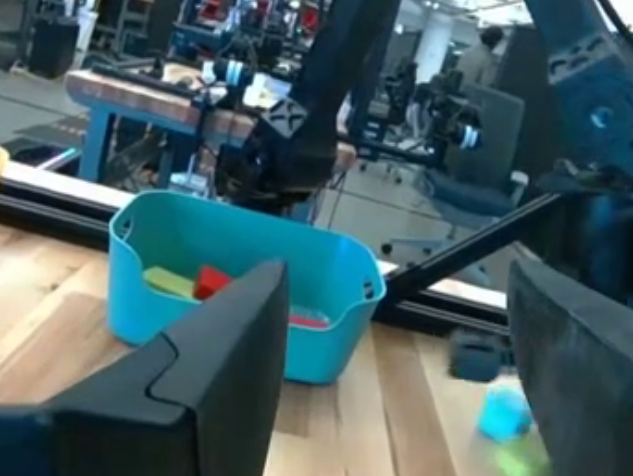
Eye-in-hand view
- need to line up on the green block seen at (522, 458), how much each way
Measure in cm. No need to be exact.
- right: 11 cm, down: 27 cm
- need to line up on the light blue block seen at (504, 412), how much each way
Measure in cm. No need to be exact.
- right: 10 cm, down: 26 cm
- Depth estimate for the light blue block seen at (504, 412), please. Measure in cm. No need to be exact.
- 45 cm
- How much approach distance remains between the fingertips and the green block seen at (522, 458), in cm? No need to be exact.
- 23 cm
